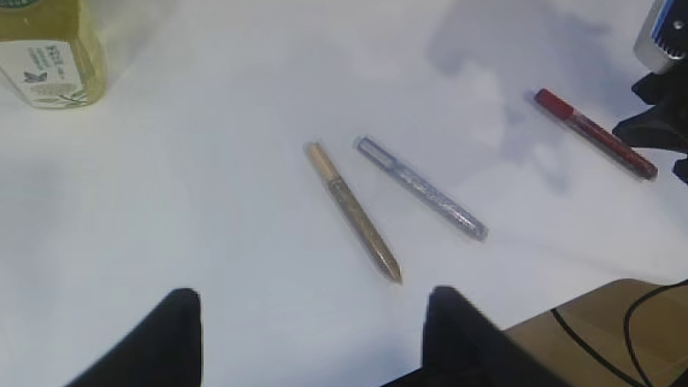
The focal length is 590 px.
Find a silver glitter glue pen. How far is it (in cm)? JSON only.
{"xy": [381, 158], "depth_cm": 48.0}
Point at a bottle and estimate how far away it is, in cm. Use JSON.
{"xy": [22, 5], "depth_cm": 30.3}
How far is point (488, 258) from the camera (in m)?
0.489
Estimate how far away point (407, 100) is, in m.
0.502
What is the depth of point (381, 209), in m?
0.478
